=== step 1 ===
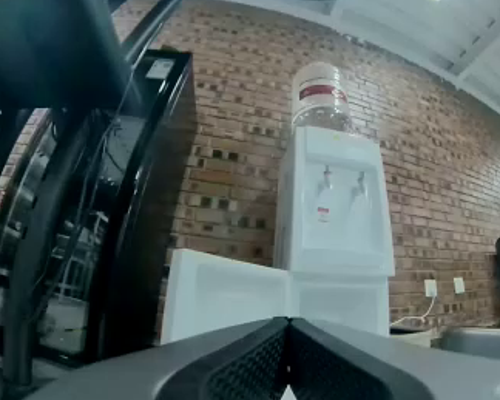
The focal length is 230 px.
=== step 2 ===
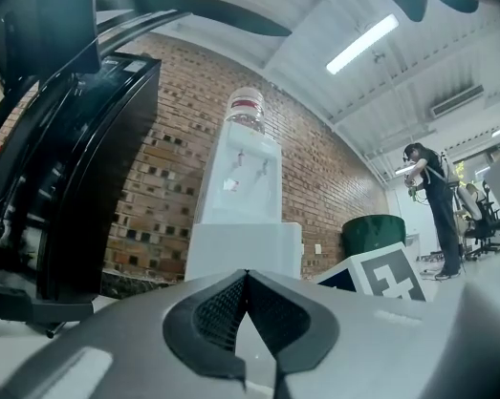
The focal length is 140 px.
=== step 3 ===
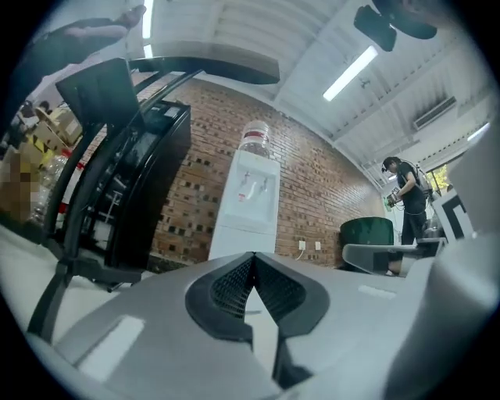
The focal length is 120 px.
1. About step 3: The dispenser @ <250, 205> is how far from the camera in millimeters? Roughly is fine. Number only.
595
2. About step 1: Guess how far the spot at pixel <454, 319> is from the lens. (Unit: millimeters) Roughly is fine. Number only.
872
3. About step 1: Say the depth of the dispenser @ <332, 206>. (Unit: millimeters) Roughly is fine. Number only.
619
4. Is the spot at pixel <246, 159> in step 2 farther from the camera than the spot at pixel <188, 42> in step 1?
No
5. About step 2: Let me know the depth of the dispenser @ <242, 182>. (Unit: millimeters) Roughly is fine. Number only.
536
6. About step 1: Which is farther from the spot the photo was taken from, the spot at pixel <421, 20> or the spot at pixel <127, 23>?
spot at pixel <421, 20>
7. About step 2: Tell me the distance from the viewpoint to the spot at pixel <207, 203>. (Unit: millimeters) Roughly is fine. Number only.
422
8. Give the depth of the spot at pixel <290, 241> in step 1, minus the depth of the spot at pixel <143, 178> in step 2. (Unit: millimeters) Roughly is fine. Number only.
-105
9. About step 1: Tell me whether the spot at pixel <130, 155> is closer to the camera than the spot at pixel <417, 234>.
Yes
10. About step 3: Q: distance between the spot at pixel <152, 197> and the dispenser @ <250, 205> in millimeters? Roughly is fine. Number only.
535
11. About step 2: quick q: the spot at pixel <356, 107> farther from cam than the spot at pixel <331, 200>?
Yes
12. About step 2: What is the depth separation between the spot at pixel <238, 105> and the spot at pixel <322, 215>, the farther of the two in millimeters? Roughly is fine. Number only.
684
